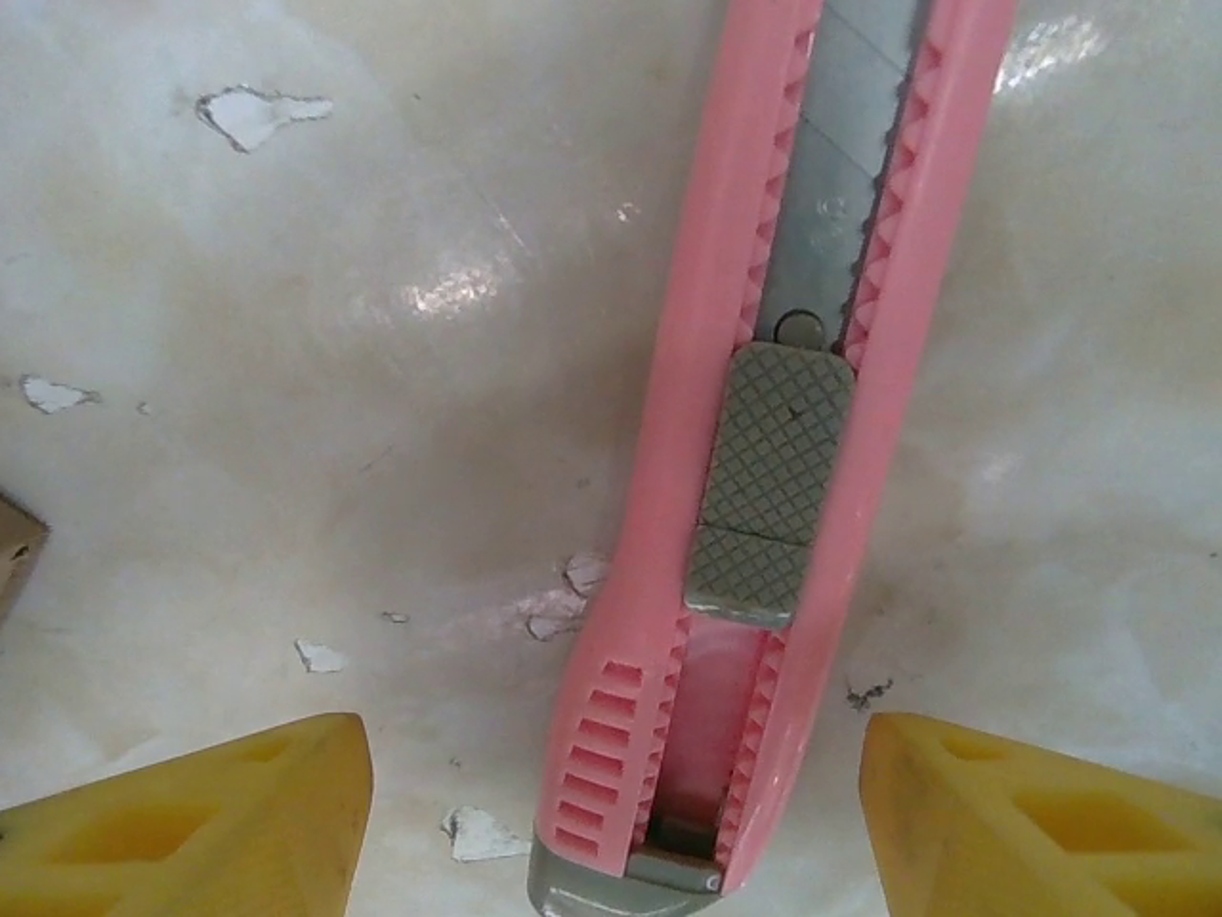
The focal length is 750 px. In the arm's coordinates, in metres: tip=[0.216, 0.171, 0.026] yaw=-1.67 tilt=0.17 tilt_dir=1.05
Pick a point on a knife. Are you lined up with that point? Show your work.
Knife: pixel (783, 478)
Going straight down, the gripper lands at: (621, 724)
Error right in the picture ≈ 0.019 m
Error up in the picture ≈ 0.036 m
Picture right, in the arm's axes = (cos(yaw), sin(yaw)) = (cos(-1.67), sin(-1.67)) = (-0.099, -0.995)
Picture up, in the arm's axes = (-sin(yaw), cos(yaw)) = (0.995, -0.099)
Move = error right * picture right + error up * picture up = 0.019 * (-0.099, -0.995) + 0.036 * (0.995, -0.099) = (0.034, -0.022) m
Target = tip + move = (0.216, 0.171) + (0.034, -0.022) = (0.250, 0.149) m
Distance to move = sqrt(0.034^2 + (-0.022)^2) = 0.040 m
Lined up (within 0.02 m)? 0.040 >= 0.02, so no
